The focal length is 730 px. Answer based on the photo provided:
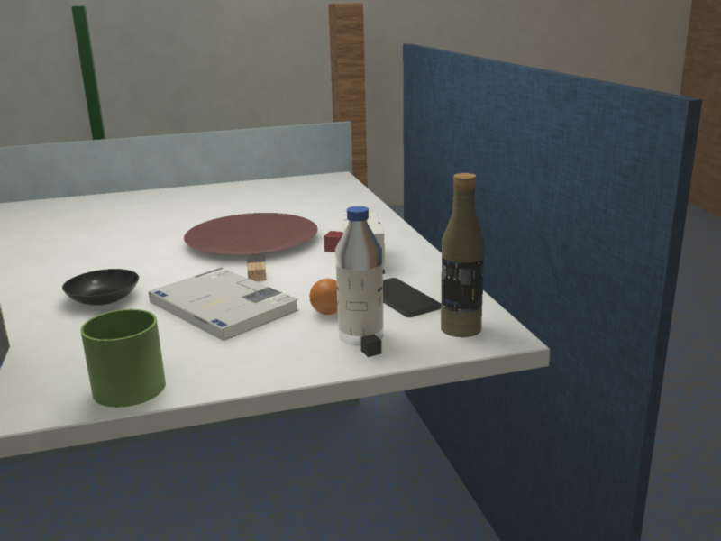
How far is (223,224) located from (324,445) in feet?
2.71

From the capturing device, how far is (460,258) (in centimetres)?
101.0

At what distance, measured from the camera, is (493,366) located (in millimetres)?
1001

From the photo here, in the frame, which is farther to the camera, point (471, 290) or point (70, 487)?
point (70, 487)

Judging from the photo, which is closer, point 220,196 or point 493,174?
point 493,174

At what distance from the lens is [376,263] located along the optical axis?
100.3cm

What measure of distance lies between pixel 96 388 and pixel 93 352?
0.169 feet

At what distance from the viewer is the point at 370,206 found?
1.70 meters

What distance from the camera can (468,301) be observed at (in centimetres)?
103.3

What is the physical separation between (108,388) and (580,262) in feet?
2.53

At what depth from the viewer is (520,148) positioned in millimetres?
1382

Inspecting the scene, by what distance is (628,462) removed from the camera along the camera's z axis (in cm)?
115.7

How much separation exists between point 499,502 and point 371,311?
2.883 ft

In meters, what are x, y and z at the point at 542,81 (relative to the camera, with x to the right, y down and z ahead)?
(0.317, -0.330, 1.275)

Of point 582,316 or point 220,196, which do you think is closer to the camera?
point 582,316

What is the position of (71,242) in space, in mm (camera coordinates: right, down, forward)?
(-595, -57, 1502)

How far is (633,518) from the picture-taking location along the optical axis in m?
1.17
